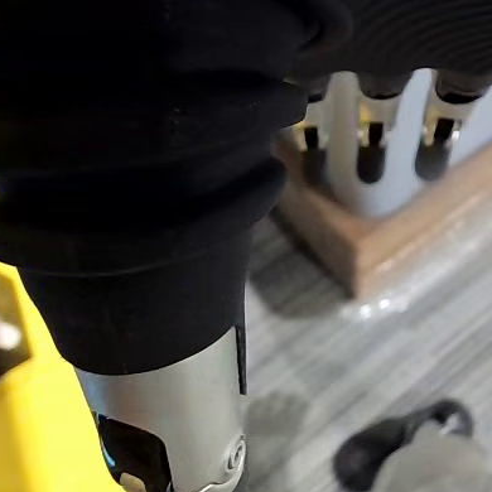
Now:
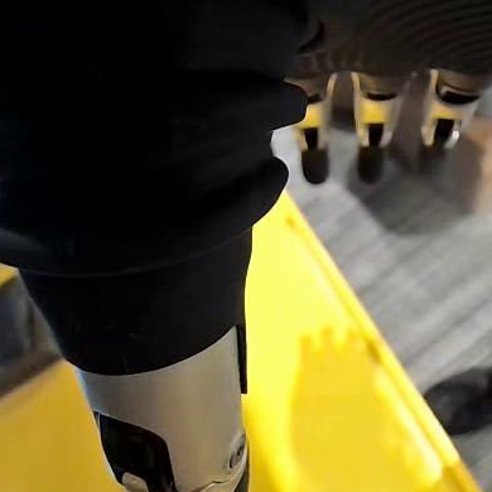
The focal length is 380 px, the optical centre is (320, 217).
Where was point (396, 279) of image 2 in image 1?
[275, 367]
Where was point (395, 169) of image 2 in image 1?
[286, 246]
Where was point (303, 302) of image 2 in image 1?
hidden
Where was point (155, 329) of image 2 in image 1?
on the gripper
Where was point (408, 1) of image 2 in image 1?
on the gripper
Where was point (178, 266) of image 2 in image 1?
on the gripper
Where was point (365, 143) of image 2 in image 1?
on the gripper
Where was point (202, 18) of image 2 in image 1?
on the gripper
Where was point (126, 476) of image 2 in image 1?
on the gripper
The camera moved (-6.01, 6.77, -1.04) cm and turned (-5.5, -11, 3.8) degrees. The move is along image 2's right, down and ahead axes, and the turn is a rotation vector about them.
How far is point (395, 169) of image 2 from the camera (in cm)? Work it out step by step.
Match in image 1: (286, 246)
Lens distortion: small
With the camera's turn undone = (286, 246) rotated by (5.5, 11, -3.8) degrees = (360, 209)
Disparity in y = 209 - 169 = 40 px
Pixels from centre = 209 - 217 = -8 px
Depth = (focal length · move down - pixels from centre · move ahead) / disparity = (380 · 6.77 - (-8) · (-1.04)) / 40 = (2572.6 - 8.32) / 40 = 2564.28 / 40 = 64.1 cm
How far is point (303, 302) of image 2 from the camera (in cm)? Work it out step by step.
Match in image 1: hidden, so can't triangulate
Depth by eye ≈ 37.9 cm
